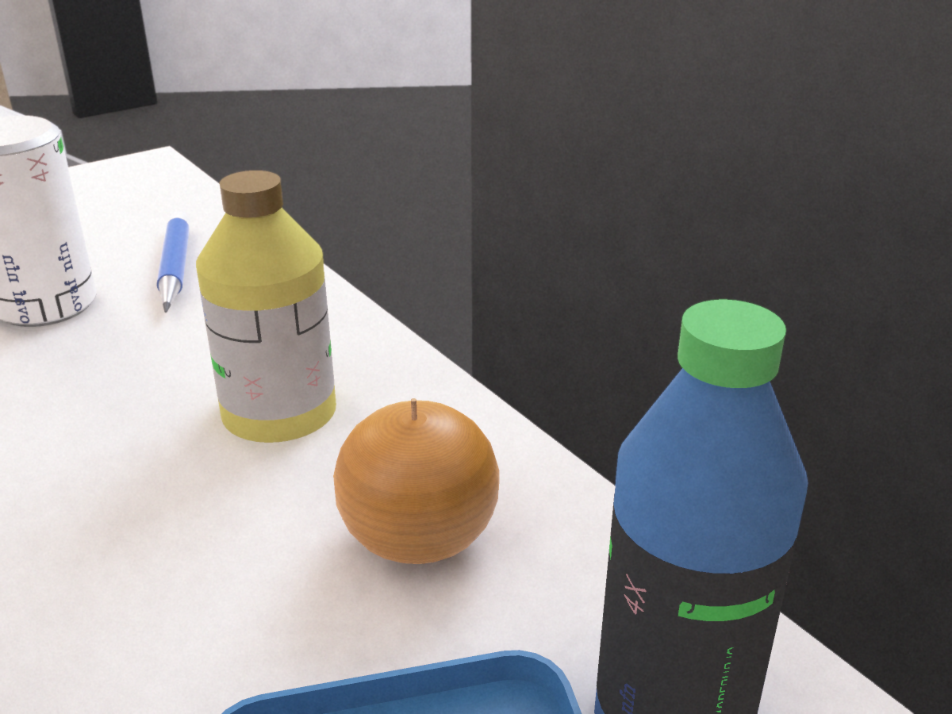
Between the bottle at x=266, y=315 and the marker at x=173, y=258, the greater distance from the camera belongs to the marker.
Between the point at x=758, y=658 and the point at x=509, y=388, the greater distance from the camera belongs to the point at x=509, y=388.
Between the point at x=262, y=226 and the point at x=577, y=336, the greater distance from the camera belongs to the point at x=577, y=336.
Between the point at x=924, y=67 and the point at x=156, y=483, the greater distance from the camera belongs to the point at x=924, y=67.
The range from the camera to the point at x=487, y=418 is 0.559 meters.
